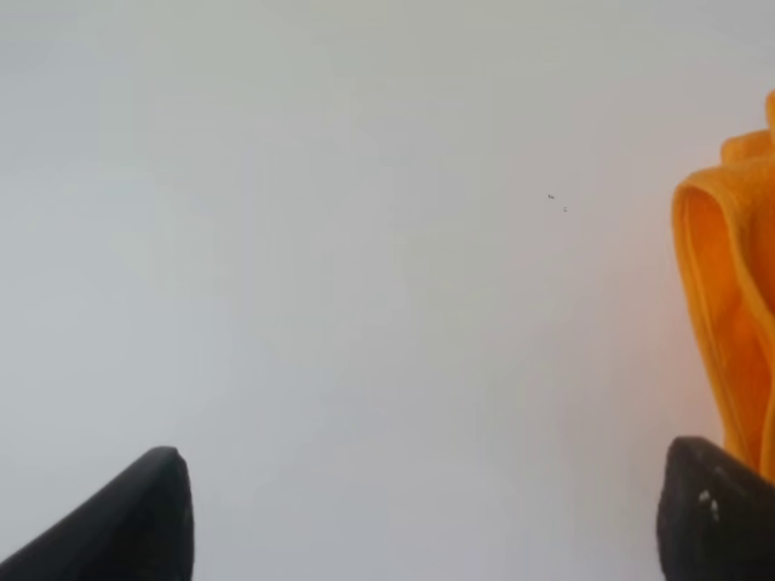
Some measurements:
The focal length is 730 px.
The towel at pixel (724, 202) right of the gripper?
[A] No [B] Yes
B
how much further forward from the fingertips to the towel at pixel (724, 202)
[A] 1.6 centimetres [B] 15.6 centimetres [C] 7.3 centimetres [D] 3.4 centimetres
B
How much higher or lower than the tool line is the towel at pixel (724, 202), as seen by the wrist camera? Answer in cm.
Up by 0.2 centimetres.
